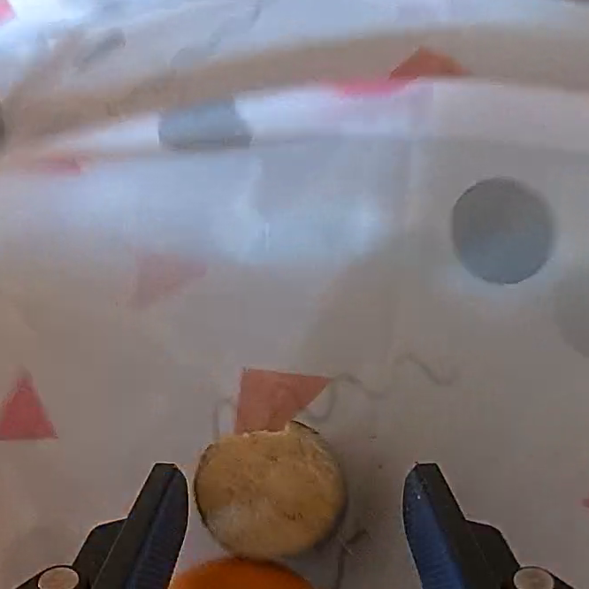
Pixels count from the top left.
**Check whether the width of the tan round fruit seen at x=269, y=493 is under 7.4 cm.**
yes

**Compute the depth of the tan round fruit seen at x=269, y=493 in camera coordinates.**
11.9 cm

